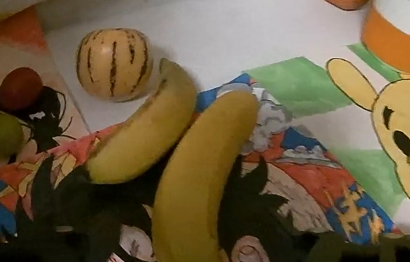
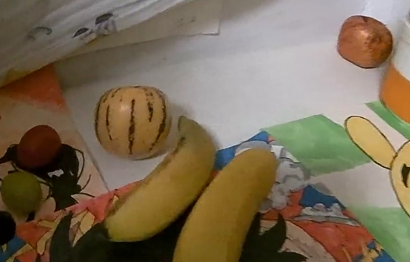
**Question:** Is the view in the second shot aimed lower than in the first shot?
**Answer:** no

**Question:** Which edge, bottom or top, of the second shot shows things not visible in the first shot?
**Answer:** top

